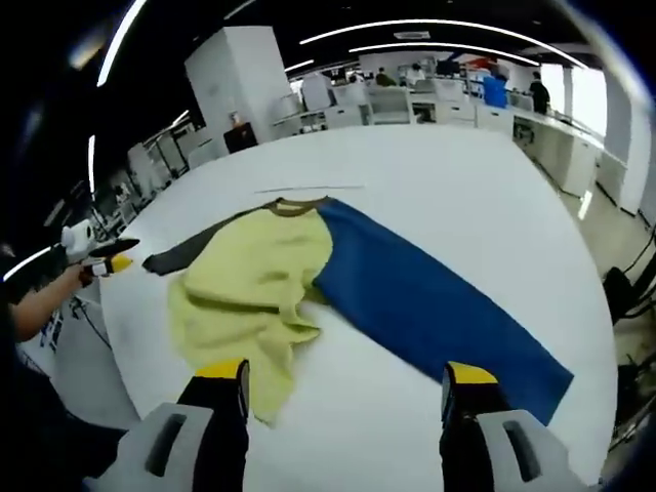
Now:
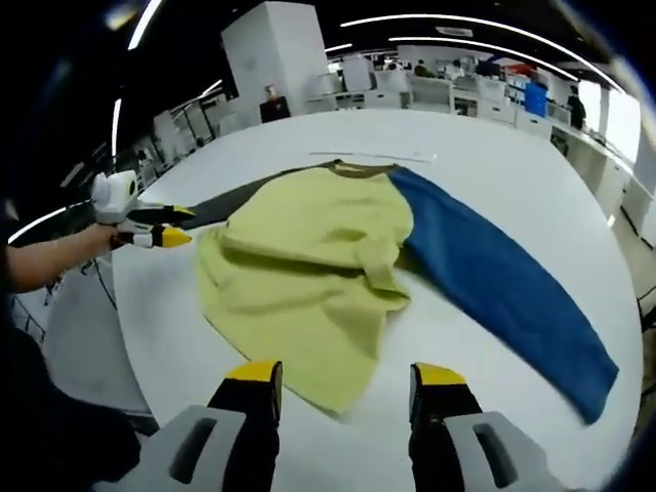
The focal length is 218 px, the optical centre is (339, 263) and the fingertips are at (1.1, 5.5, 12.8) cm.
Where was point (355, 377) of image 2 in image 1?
[278, 394]
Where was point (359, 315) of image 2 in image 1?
[274, 346]
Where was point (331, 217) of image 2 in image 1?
[265, 260]
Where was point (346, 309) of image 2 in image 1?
[270, 340]
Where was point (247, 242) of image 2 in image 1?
[200, 289]
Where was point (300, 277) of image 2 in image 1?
[242, 315]
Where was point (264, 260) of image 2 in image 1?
[216, 303]
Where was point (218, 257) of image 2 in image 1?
[185, 302]
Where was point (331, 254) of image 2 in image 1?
[259, 296]
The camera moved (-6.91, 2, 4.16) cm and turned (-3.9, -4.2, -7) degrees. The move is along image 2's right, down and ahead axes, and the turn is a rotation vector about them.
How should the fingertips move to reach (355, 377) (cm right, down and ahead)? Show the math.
Same point in image 1: (278, 394)
Lens distortion: too large to triangulate
Estimated depth ≈ 13.9 cm
Right of the camera ≈ 1.1 cm
Down from the camera ≈ 8.1 cm
Offset = (right, down, depth) - fingertips = (1.1, 8.1, 13.9) - (1.1, 5.5, 12.8) = (0.0, 2.6, 1.1) cm
Between the fingers? no
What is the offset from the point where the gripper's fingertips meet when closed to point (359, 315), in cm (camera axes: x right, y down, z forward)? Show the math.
Same point in image 1: (274, 346)
Lens distortion: too large to triangulate
Estimated depth ≈ 16.7 cm
Right of the camera = (x - centre x) * depth / focal length = (359 - 339) * 16.7 / 218 = 1.5 cm
Down from the camera = (y - centre y) * depth / focal length = (315 - 263) * 16.7 / 218 = 4.0 cm
Offset = (right, down, depth) - fingertips = (1.5, 4.0, 16.7) - (1.1, 5.5, 12.8) = (0.4, -1.5, 3.9) cm
Between the fingers? no
